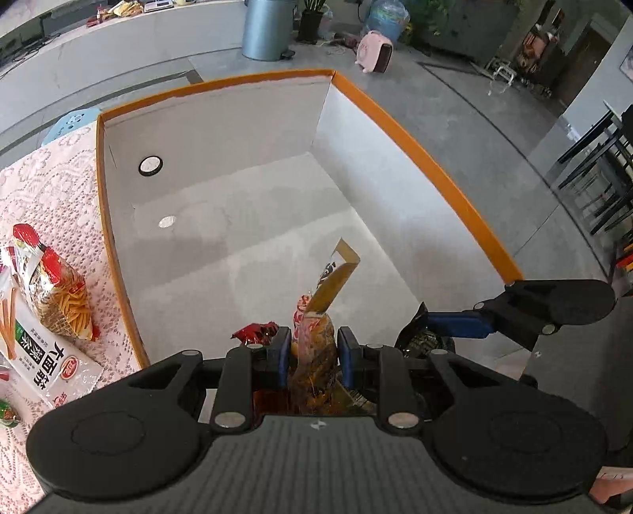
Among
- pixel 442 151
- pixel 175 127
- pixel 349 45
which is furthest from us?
pixel 349 45

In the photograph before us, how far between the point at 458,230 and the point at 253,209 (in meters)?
0.177

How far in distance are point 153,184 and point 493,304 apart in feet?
0.939

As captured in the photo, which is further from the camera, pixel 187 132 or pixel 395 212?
pixel 395 212

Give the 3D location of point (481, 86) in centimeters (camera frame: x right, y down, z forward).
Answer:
(138.5, -152.9, 188.3)

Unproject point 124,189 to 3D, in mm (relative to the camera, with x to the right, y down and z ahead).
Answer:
(-165, -66, 207)

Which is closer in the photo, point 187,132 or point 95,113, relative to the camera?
point 187,132

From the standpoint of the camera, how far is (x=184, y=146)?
0.215m

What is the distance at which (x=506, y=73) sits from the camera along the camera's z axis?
2.332 metres

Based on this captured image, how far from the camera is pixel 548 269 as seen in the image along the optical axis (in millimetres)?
990

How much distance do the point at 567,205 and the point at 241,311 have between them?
203.0 centimetres

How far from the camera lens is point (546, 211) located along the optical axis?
119.9 cm

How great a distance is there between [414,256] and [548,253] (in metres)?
1.227

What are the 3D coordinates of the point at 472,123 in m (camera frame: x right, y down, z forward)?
(0.903, -0.838, 1.406)

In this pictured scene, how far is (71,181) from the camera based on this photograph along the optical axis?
23.0cm

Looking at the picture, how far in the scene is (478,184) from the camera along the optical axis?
43.19 inches

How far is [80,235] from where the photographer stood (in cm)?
20.8

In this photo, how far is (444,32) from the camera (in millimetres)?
1673

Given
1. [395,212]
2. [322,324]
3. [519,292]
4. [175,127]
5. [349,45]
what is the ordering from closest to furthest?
[322,324]
[519,292]
[175,127]
[395,212]
[349,45]

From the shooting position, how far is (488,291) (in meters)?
0.201

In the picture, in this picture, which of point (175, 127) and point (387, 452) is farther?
point (175, 127)

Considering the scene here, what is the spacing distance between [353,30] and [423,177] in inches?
86.54

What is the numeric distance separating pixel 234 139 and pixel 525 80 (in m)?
4.662
